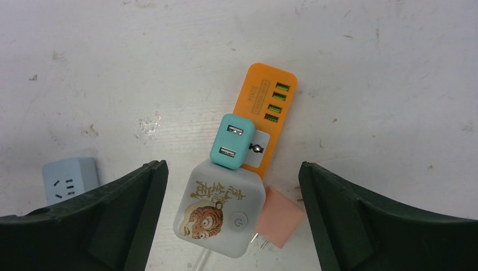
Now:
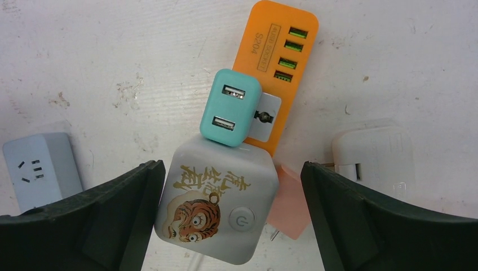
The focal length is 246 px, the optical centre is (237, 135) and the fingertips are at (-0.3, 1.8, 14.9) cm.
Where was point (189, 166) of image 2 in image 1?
[202, 181]
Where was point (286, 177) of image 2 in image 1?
[273, 195]
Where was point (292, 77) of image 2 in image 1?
[278, 118]
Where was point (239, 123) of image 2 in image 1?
[238, 152]
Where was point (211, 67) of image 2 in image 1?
[215, 108]
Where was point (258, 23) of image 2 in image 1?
[253, 79]
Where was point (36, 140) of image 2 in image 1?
[71, 162]
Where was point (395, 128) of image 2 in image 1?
[358, 158]
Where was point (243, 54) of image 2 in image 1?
[241, 100]
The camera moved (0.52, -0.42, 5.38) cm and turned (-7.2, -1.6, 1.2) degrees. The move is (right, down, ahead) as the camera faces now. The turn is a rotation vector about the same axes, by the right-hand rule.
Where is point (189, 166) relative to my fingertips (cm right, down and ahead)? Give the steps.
Match in image 1: (202, 181)
Lens distortion: small
With the camera's turn undone = (202, 181) rotated by (7.2, 1.6, -1.2) degrees = (210, 150)
Parallax in x = 210 - 189 = 21 px
Pixels from centre = 210 - 237 = -27 px
Depth = (focal length * move right - pixels from centre * move ahead) / parallax = (246 * 0.52 - (-27) * 5.38) / 21 = (127.92 - (-145.26)) / 21 = 273.18 / 21 = 13.0 cm
Right of the camera = (x - centre x) * depth / focal length = (189 - 237) * 13.0 / 246 = -2.5 cm
Down from the camera = (y - centre y) * depth / focal length = (166 - 135) * 13.0 / 246 = 1.6 cm
From the fingertips = (right, down, depth) - fingertips = (-2.5, 1.6, 13.0) - (-0.3, 1.8, 14.9) = (-2.2, -0.2, -1.9) cm
Would the fingertips close on that exact spot? maybe
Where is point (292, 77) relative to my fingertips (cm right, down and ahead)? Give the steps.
Match in image 1: (278, 118)
Lens distortion: small
With the camera's turn undone = (278, 118) rotated by (7.2, 1.6, -1.2) degrees = (285, 85)
Parallax in y = 85 - 77 = 8 px, too small to triangulate
Depth by eye ~ 17.3 cm
Right of the camera = (x - centre x) * depth / focal length = (292 - 237) * 17.3 / 246 = 3.9 cm
Down from the camera = (y - centre y) * depth / focal length = (77 - 135) * 17.3 / 246 = -4.1 cm
From the fingertips = (right, down, depth) - fingertips = (3.9, -4.1, 17.3) - (-0.3, 1.8, 14.9) = (4.2, -5.9, 2.4) cm
Would the fingertips close on that exact spot? no
